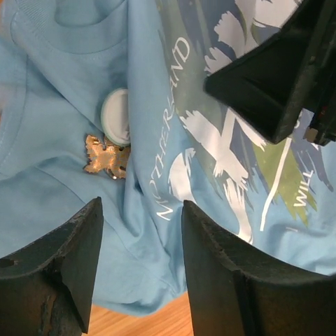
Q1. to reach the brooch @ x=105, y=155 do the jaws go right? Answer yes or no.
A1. no

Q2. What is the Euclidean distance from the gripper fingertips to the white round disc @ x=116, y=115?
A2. 92 mm

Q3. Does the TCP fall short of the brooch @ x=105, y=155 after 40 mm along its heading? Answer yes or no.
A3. yes

